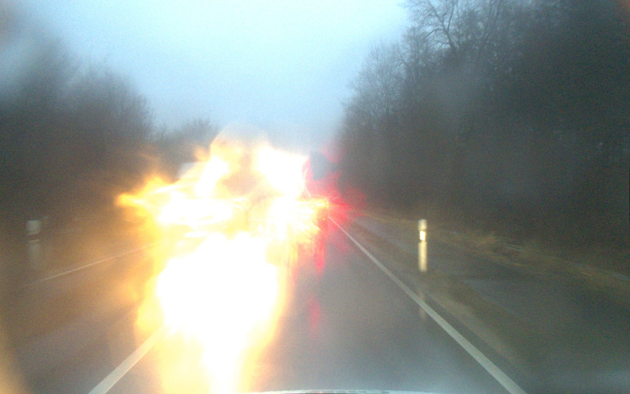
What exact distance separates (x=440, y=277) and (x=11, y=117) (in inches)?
821

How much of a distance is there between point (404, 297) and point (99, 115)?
2132 cm

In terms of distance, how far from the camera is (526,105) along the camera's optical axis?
23.9 metres

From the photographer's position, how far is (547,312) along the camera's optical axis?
315 inches

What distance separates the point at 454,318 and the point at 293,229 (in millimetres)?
14437

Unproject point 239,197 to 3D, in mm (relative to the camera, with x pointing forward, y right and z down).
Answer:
(17542, -2678, 107)

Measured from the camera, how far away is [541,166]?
24.0 m

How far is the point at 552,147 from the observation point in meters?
24.3

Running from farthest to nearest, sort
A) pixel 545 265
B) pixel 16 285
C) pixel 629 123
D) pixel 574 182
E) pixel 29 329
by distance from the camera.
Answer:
pixel 574 182 → pixel 629 123 → pixel 545 265 → pixel 29 329 → pixel 16 285

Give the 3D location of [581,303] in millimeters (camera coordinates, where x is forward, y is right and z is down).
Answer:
(8553, 4214, 1684)

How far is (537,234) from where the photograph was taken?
23754 millimetres

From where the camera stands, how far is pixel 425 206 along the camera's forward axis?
1126cm

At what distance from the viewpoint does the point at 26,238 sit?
1104cm

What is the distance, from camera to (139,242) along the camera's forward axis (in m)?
18.5

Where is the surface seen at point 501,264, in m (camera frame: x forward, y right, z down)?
(14.04, 4.81, 1.78)

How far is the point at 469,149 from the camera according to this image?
40.5 meters

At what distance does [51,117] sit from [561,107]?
2231 cm

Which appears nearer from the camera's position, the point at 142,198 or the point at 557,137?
the point at 557,137

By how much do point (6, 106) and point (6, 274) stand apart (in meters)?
14.6

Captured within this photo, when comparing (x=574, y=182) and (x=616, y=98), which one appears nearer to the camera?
(x=616, y=98)

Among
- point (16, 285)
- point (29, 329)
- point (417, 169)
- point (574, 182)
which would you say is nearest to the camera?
point (16, 285)

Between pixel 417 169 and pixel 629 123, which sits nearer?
pixel 629 123

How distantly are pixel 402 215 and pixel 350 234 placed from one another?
980 centimetres
